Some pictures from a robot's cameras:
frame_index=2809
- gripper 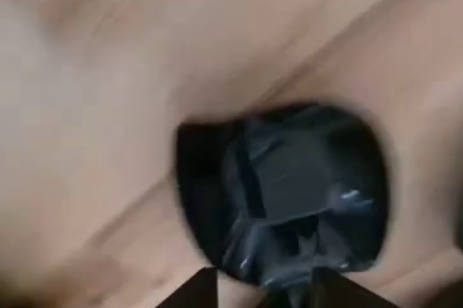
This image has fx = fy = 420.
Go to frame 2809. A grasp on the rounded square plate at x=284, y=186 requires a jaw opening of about 8.1 cm.
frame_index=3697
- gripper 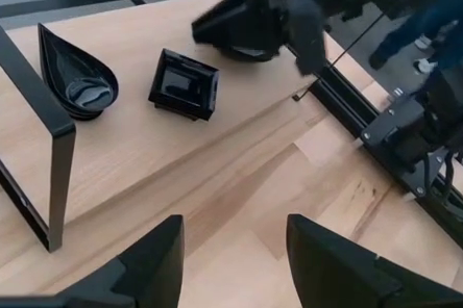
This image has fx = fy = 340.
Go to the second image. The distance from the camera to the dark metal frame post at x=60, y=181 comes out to 17.3 cm.
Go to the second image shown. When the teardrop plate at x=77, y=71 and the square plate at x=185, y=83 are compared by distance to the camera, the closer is the teardrop plate.
